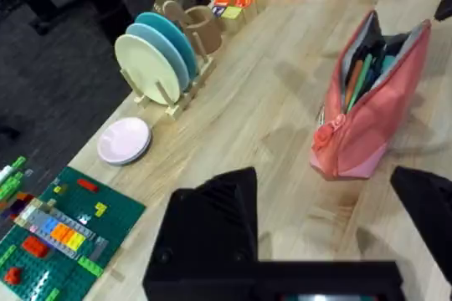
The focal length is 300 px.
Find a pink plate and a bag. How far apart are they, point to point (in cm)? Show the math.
Pink plate: pixel (125, 139), depth ≈ 45.9 cm
Bag: pixel (355, 132), depth ≈ 32.5 cm
Offset in the image plane ≈ 30.3 cm
Depth offset = 45.9 - 32.5 = 13.4 cm
Total distance = √(offset in the image plane² + depth offset²) = √(30.3² + 13.4²) = 33.1 cm
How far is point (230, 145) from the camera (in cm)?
43.3
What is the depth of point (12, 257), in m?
0.392
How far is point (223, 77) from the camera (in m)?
0.507
